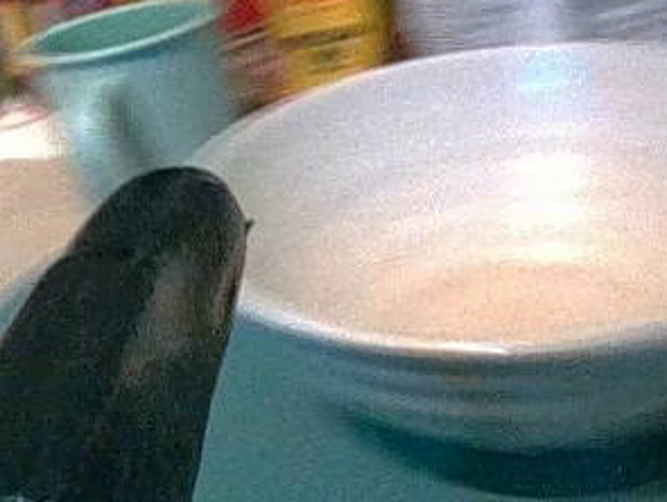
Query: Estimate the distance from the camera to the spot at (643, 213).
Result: 23.9 cm.
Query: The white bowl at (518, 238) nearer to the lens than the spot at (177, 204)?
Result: No.
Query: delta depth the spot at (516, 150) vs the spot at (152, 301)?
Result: 18.1 cm.
